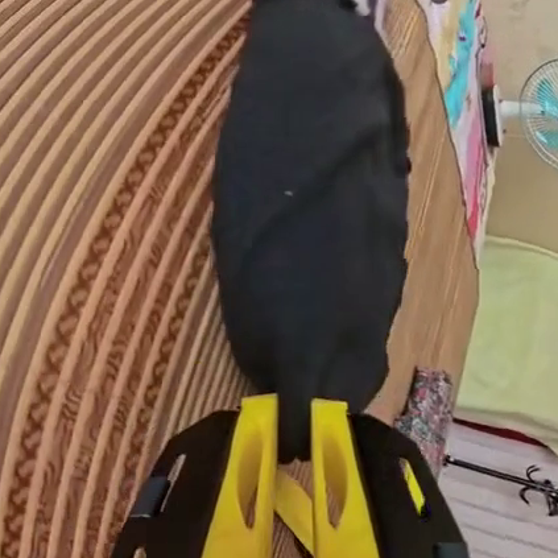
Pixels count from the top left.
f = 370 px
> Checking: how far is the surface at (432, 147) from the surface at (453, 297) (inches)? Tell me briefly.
distance from the surface at (432, 147) to the surface at (453, 297) is roughly 14.5 inches
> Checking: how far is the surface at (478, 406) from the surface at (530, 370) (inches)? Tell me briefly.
distance from the surface at (478, 406) to the surface at (530, 370) is roughly 13.7 inches
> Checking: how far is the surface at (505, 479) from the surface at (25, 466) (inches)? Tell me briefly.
distance from the surface at (505, 479) to the surface at (25, 466) is roughly 88.6 inches
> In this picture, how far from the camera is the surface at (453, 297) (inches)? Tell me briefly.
The surface at (453, 297) has a depth from the camera of 31.1 inches.
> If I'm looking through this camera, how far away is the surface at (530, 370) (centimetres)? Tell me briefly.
The surface at (530, 370) sits 159.0 centimetres from the camera.
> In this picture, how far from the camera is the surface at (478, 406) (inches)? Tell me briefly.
In this image, the depth of the surface at (478, 406) is roughly 63.2 inches.
